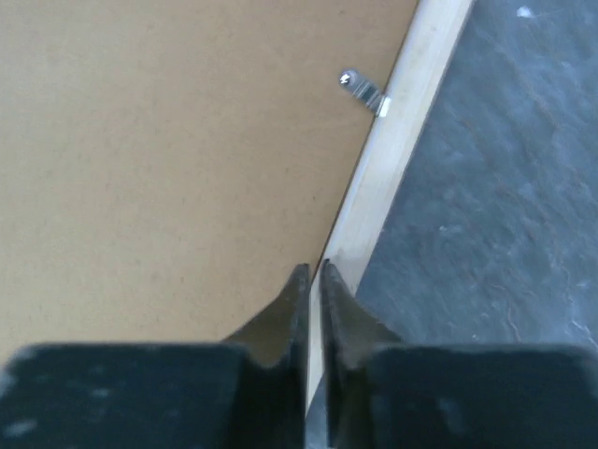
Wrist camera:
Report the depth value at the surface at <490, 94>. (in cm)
I'd say 16.6 centimeters.
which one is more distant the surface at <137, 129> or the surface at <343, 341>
Probably the surface at <137, 129>.
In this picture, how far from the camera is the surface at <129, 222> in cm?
The camera is 16.1 centimeters from the surface at <129, 222>.
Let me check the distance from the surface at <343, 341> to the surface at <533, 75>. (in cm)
Estimated: 15.3 centimeters.
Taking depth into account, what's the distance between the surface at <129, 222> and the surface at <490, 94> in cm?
I'd say 15.7 centimeters.
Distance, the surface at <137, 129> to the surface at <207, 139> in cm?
The distance is about 2.6 centimeters.
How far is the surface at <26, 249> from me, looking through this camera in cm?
Looks like 16.0 centimeters.
